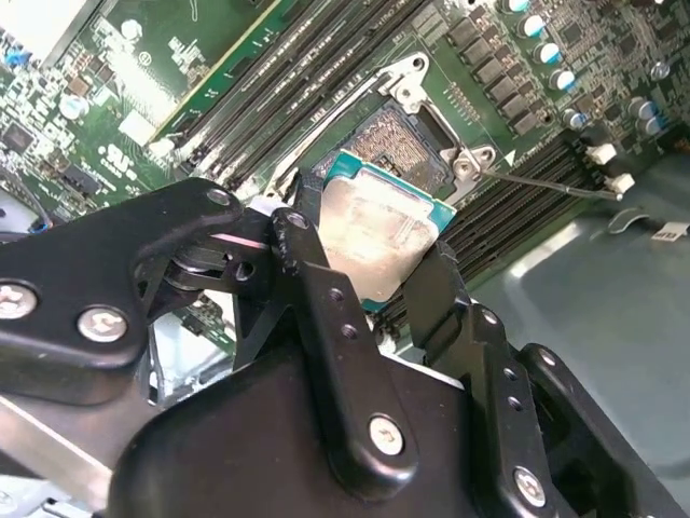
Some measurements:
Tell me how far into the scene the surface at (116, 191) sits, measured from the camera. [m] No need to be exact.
About 0.21m
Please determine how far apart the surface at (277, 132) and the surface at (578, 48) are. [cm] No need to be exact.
About 14cm
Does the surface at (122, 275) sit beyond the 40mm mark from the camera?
Yep
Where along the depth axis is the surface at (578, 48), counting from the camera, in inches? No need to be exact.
About 7in
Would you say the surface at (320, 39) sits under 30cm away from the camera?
Yep
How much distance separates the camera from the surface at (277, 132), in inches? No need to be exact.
About 8in
